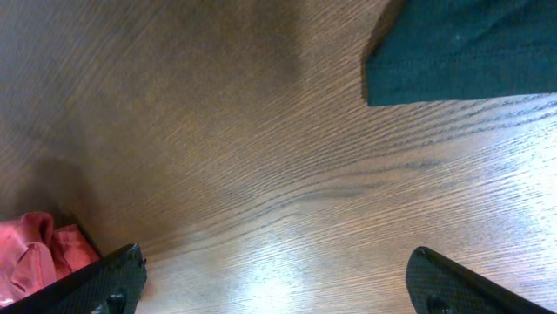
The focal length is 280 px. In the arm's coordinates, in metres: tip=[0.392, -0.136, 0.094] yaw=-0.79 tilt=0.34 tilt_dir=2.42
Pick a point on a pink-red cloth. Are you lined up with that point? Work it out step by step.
Pink-red cloth: pixel (45, 252)
Spot straight below the gripper: (330, 144)
Error right in the image ~ -0.281 m
Error up in the image ~ -0.150 m
Image right, in the arm's axes = (cos(yaw), sin(yaw)) = (cos(-0.79), sin(-0.79)) = (0.704, -0.710)
Image up, in the arm's axes = (-sin(yaw), cos(yaw)) = (0.710, 0.704)
Move = error right * image right + error up * image up = -0.281 * (0.704, -0.710) + (-0.150) * (0.710, 0.704) = (-0.304, 0.094) m
New position = tip + move = (0.392, -0.136) + (-0.304, 0.094) = (0.088, -0.042) m
Distance to move = sqrt((-0.304)**2 + 0.094**2) = 0.318 m
Lined up (within 0.02 m)? 0.318 >= 0.02, so no
